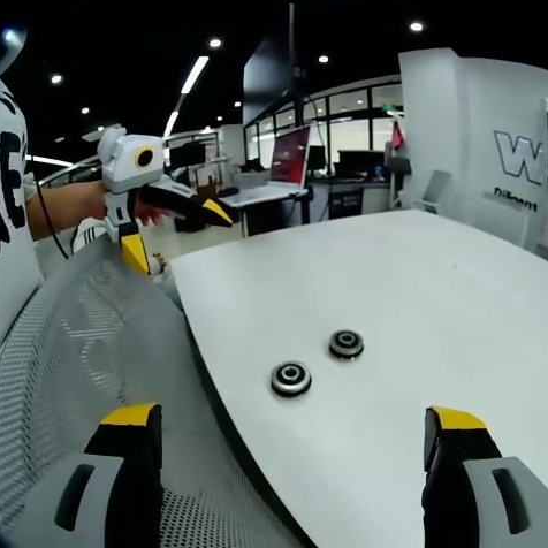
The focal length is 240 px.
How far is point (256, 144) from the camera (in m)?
4.117
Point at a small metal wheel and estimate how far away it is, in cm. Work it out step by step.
Position in the image: (289, 378)
Edges: (273, 387), (307, 370)
Apparent span = √((307 - 273)² + (387 - 370)²) = 38 px
Real span ≈ 4.1 cm
Distance = focal length · real span / apparent span = 240 · 4.1 / 38 = 25.9 cm
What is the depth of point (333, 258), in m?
0.534
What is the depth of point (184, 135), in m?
3.597
